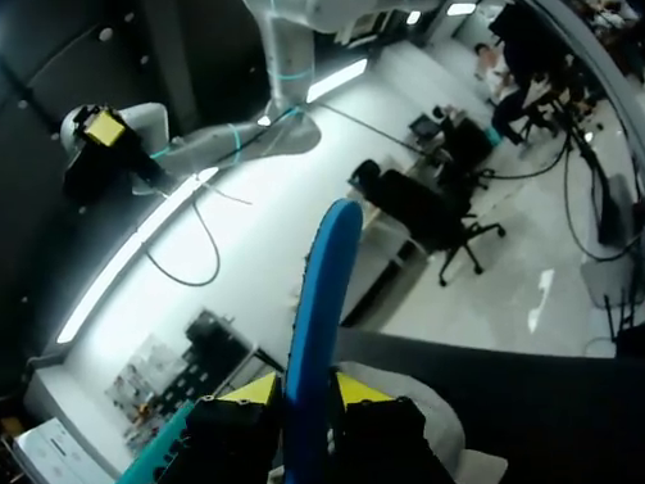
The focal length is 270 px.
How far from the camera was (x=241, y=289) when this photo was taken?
9.369 ft

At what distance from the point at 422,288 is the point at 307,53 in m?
2.223

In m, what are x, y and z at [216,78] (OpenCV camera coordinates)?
(-1.251, -2.042, 2.711)

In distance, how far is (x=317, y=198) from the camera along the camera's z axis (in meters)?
3.321

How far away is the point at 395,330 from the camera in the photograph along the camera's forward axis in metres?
2.109

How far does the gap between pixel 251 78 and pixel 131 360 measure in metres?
3.947

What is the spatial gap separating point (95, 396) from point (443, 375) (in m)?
4.020

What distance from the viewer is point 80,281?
86.73 inches

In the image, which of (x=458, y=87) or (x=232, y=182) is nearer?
(x=232, y=182)

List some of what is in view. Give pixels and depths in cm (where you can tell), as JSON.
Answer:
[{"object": "shoe", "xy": [428, 425]}, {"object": "blue insole", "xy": [319, 304], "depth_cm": 9.6}]

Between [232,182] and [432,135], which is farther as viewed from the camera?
[432,135]

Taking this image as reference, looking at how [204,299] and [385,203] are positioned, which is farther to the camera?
[204,299]

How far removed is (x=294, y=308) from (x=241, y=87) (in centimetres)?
297.9

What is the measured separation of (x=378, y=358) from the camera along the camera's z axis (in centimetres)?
36.1

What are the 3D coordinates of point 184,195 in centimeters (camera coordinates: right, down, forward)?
(-155.7, -55.9, 277.1)

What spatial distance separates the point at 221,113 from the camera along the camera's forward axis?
308.1 centimetres

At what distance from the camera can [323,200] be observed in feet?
10.921

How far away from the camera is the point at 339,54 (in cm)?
357.7
